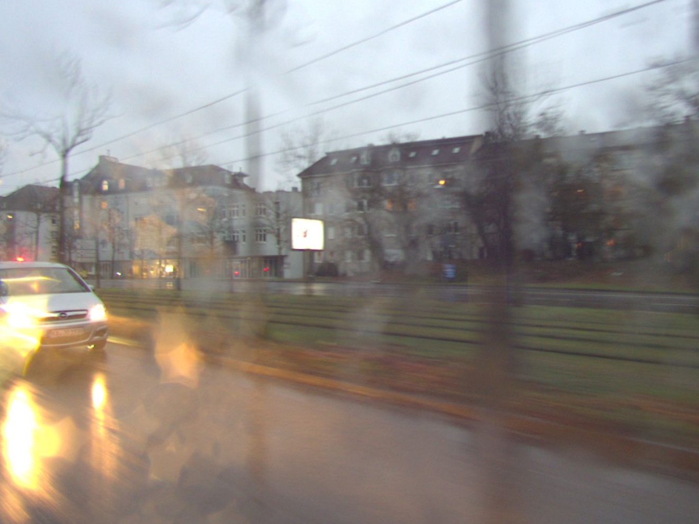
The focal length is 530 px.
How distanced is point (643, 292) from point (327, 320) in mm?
16331

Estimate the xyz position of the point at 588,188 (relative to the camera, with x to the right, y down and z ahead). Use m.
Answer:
(14.62, -4.35, 31.21)

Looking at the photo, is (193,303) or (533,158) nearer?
(193,303)

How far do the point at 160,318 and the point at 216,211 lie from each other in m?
60.1

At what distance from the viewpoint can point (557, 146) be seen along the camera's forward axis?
114 ft

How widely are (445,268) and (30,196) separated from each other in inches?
1331

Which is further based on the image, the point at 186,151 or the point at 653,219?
the point at 186,151

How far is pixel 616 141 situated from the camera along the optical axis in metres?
52.2

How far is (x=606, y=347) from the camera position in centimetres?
826

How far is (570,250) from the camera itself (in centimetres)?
3641

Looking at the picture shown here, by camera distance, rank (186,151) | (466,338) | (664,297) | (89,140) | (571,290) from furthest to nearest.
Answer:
(186,151) > (571,290) > (664,297) > (89,140) > (466,338)

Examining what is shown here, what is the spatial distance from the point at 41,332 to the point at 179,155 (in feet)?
74.9

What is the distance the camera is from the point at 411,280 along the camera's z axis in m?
36.5

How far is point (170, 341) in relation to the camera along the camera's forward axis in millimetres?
9761

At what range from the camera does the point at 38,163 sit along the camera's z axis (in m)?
17.5

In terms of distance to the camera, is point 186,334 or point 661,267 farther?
point 661,267

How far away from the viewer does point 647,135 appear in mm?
23120

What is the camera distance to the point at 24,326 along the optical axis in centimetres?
959

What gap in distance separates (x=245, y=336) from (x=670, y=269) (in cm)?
2496

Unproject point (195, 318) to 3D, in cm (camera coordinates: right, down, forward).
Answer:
(-417, 150, 1500)

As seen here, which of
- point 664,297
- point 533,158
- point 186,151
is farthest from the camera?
point 533,158

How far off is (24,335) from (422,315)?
355 inches

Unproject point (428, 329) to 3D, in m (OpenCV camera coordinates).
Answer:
(1.70, 1.40, 11.21)
